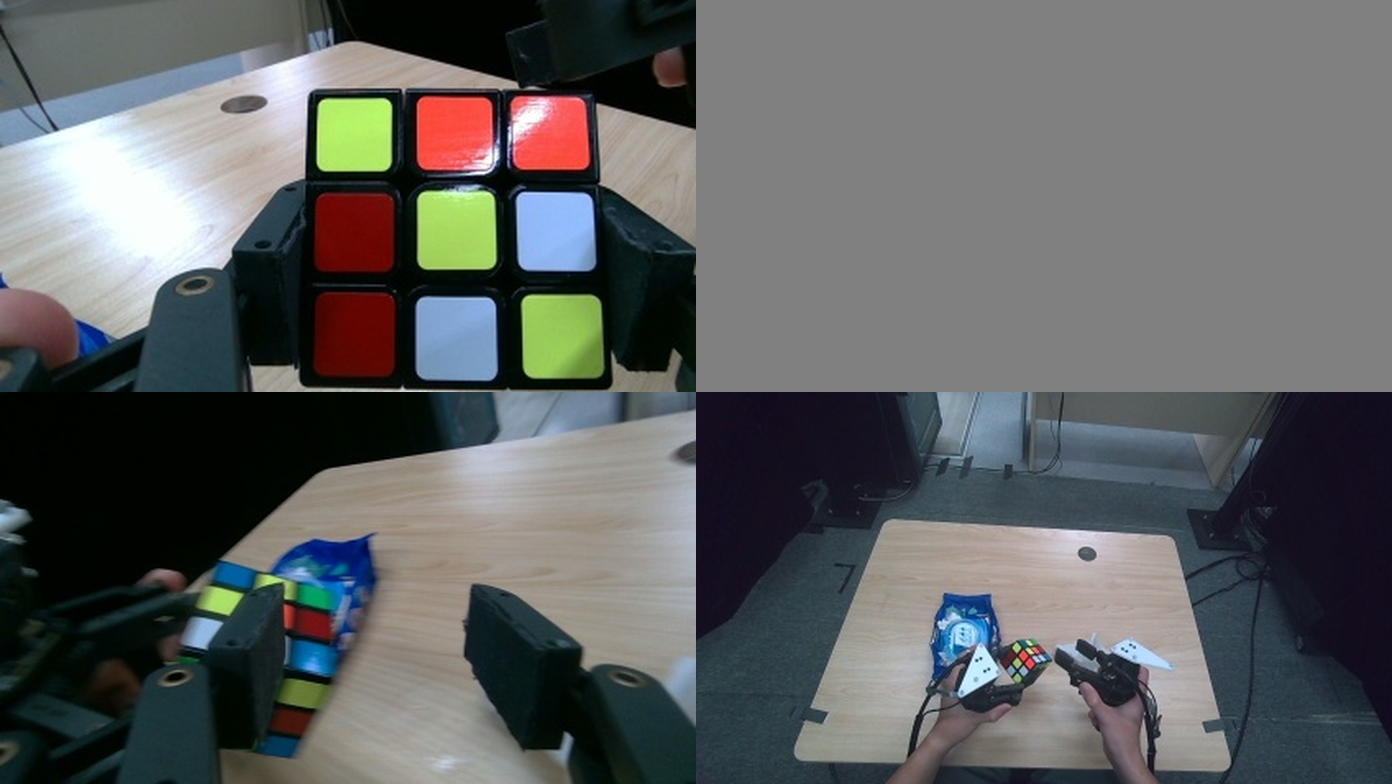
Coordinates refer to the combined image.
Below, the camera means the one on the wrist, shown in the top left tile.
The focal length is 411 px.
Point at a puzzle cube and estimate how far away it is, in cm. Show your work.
Location: (455, 238)
Endpoints: (455, 91), (455, 385)
Size in pixels = 385 - 91 = 294 px
True size ~ 6.0 cm
Distance from the camera = focal length * true size / size in pixels = 411 * 6.0 / 294 = 8.4 cm
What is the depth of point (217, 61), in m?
1.606
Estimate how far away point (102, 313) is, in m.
0.221
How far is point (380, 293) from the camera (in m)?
0.082
